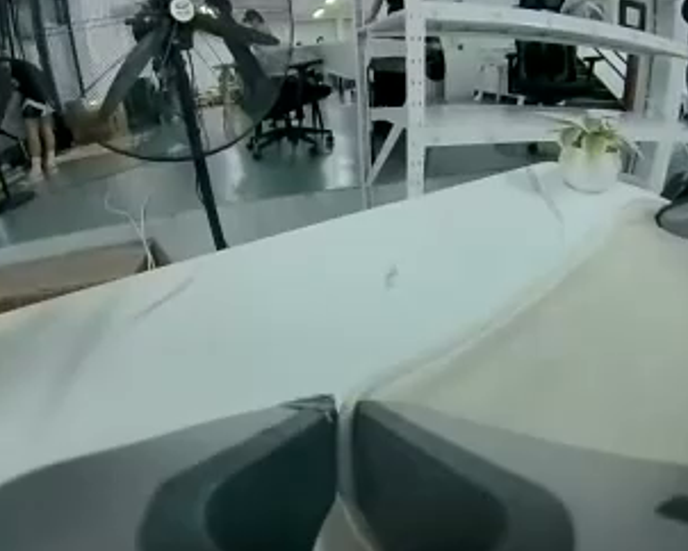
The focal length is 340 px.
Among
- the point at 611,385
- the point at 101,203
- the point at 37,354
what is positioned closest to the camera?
the point at 611,385

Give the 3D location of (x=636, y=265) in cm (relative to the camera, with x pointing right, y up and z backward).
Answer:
(19.7, 0.2, -19.1)

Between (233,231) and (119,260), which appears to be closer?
(119,260)

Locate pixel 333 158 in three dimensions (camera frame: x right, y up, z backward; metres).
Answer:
(-0.067, 0.760, -2.139)

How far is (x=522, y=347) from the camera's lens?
150 mm

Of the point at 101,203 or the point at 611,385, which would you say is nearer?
the point at 611,385

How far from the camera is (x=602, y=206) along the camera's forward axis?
27.0 cm

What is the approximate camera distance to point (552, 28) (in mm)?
830

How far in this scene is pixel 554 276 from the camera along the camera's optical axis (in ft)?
0.629

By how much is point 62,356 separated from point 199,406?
9.6 cm

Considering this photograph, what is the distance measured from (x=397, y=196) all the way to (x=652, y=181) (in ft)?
6.039

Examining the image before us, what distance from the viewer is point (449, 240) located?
0.786 ft

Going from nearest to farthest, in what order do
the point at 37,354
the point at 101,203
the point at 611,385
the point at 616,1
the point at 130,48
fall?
the point at 611,385
the point at 37,354
the point at 130,48
the point at 616,1
the point at 101,203

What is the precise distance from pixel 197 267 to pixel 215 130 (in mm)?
870

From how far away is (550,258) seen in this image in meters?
0.211

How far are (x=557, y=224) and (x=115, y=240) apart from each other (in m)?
1.834

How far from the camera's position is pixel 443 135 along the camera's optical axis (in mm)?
982

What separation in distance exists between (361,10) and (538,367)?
1.535 metres

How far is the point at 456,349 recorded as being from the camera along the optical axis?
0.156m

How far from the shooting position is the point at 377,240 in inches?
9.79

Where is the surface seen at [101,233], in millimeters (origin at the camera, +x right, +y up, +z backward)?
(-1215, 188, -1505)

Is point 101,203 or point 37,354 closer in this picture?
point 37,354

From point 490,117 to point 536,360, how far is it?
129.6 centimetres
